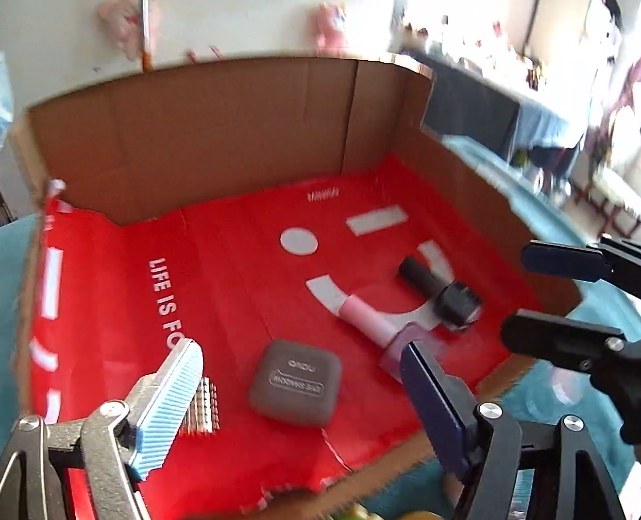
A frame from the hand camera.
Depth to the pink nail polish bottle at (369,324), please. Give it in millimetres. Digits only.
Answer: 207
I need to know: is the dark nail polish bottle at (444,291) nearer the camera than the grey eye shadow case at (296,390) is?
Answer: no
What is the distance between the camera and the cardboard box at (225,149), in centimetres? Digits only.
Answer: 26
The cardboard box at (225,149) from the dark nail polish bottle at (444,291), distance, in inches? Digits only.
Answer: 8
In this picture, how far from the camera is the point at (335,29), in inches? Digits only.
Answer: 38
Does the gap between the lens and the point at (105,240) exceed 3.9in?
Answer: yes
